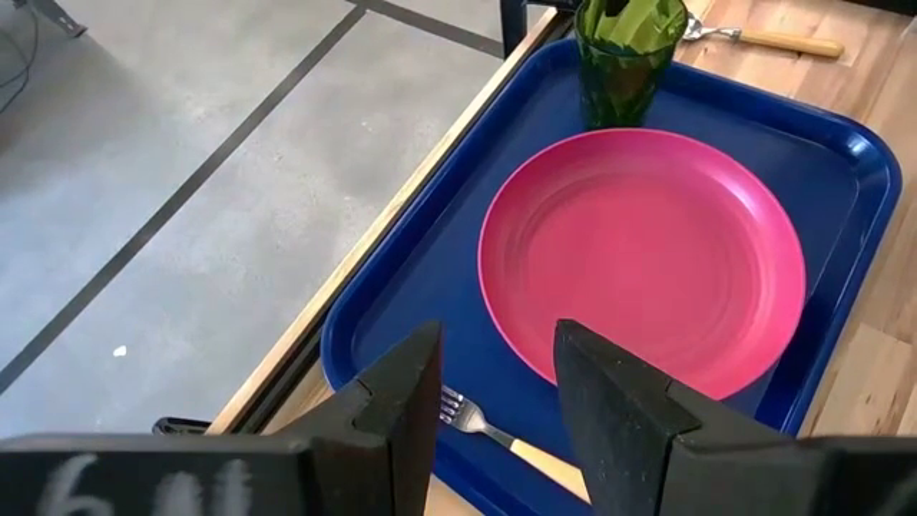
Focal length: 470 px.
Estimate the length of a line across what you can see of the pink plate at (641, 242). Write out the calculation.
Actual size: about 25.1 cm
Edge pixels: (480, 243), (804, 277)
Apparent size = sqrt((804 - 480)^2 + (277 - 243)^2) = 326 px
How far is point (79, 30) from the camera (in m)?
2.243
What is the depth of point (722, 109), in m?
0.465
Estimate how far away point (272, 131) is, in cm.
174.5
